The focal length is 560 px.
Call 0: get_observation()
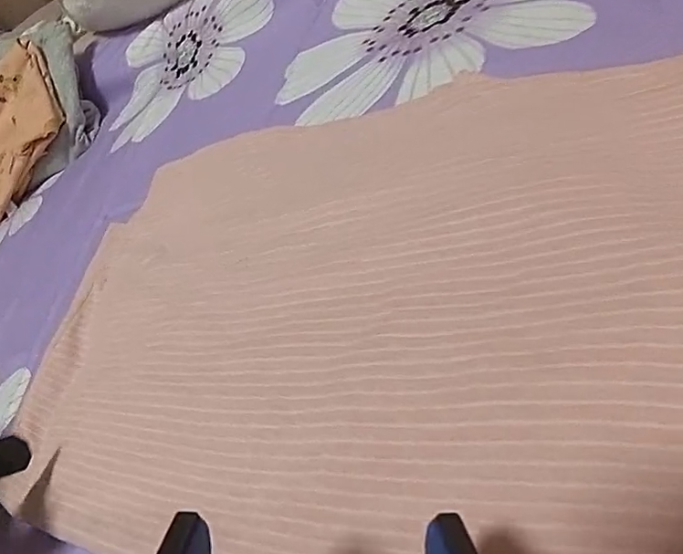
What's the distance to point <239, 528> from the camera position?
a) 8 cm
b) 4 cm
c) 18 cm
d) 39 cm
c
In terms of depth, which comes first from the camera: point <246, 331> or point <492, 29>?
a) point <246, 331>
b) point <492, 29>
a
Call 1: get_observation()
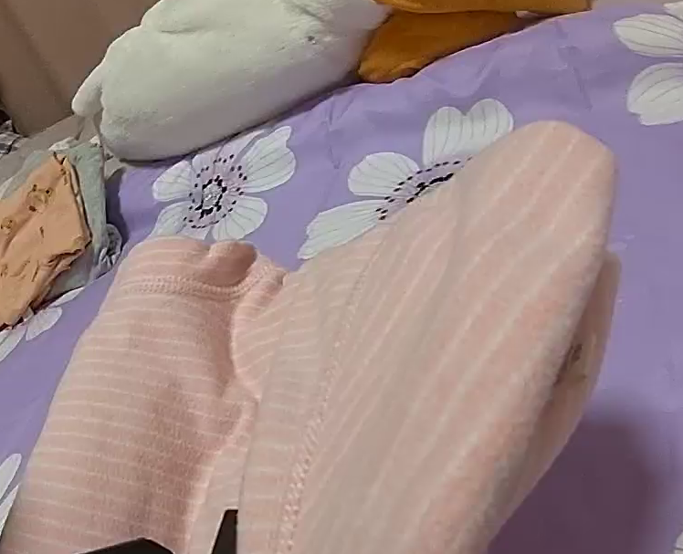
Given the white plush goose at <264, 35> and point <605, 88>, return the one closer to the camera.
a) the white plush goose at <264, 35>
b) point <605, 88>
b
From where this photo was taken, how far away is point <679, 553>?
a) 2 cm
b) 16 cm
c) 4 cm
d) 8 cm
b
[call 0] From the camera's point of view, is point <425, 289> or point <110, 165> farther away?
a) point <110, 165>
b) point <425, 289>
a
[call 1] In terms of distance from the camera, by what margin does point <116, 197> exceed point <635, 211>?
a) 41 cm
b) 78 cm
a
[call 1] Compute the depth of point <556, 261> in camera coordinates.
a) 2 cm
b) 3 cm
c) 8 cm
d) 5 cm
c
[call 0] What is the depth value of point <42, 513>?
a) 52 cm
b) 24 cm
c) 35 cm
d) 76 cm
b
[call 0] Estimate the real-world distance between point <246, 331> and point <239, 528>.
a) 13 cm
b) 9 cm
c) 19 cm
b
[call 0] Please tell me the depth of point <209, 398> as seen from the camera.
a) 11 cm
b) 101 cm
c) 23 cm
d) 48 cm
c
